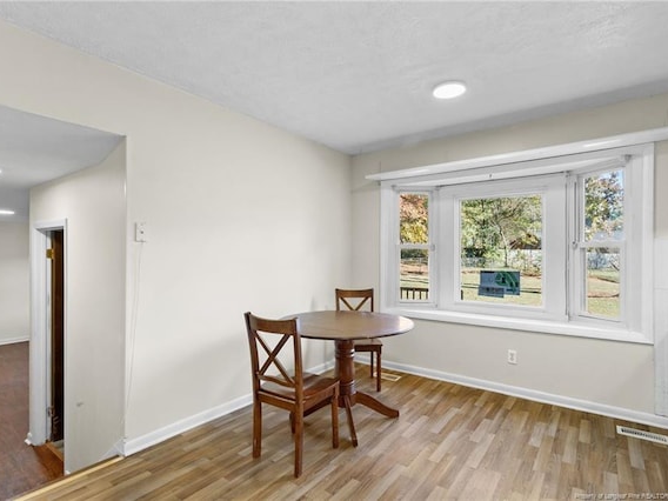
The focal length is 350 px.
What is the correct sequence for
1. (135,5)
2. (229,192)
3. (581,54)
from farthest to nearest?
(229,192), (581,54), (135,5)

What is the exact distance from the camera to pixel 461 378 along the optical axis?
3.53 metres

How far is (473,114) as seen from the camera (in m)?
3.09

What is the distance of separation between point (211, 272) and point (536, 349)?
2.88 meters

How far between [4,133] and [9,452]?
2986 mm

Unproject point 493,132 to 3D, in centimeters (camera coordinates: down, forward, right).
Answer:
(-111, 336, 149)

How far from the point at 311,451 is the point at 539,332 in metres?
2.21

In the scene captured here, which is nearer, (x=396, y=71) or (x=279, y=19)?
(x=279, y=19)

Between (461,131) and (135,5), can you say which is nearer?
(135,5)

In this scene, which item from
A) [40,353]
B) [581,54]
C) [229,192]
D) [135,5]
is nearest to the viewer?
[135,5]

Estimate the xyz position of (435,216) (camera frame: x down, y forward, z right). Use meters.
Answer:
(-0.38, 4.05, 1.15)

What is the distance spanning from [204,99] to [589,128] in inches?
121

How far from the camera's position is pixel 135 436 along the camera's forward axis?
2.28 metres

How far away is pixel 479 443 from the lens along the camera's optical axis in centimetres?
243

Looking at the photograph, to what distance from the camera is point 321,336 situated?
7.72ft

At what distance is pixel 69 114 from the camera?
1.99 m

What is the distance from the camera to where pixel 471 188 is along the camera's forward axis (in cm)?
382

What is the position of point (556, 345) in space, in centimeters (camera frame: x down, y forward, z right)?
(81, 309, 191)

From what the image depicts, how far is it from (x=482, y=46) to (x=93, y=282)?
3.08m

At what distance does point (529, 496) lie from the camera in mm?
1910

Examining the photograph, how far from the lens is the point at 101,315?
2.54 m

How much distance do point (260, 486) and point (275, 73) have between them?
2.51 metres
